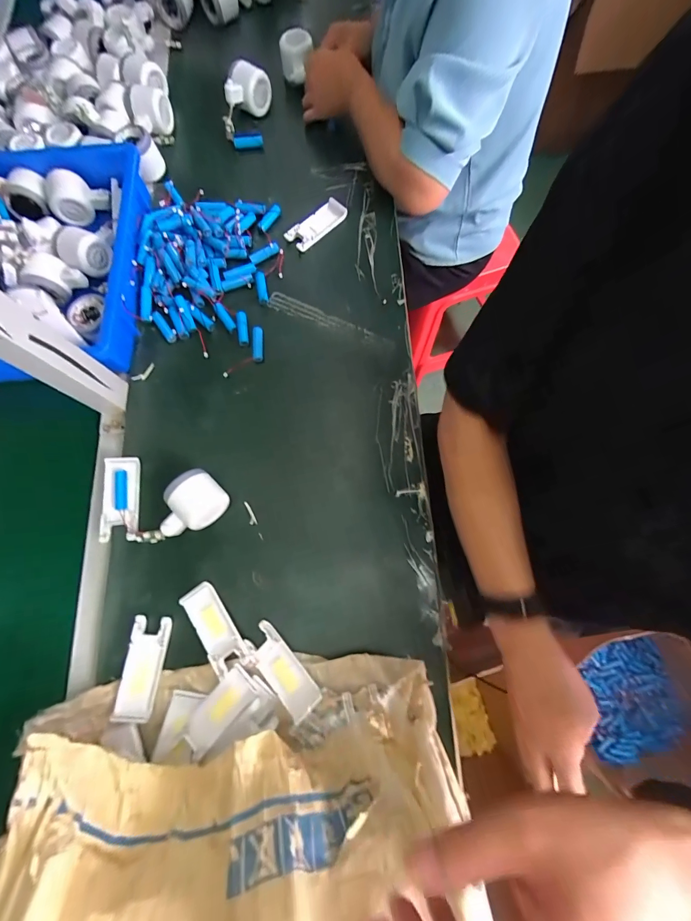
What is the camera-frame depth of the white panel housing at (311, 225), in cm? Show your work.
Opposite edges: (289, 242), (340, 203)
Actual span parallel to the image plane: about 10.0 cm
Span in pixels = sqrt((340 - 289)^2 + (242 - 203)^2) = 64 px
Focal length: about 340 px
Distance = focal length * actual span / span in pixels = 340 * 10.0 / 64 = 53.1 cm
